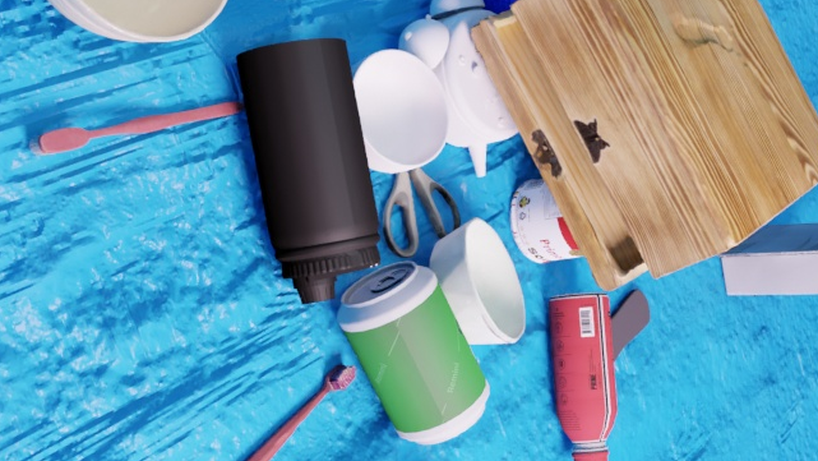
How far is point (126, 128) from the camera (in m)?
0.844
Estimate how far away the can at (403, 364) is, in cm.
98.5
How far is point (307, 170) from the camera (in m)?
0.879
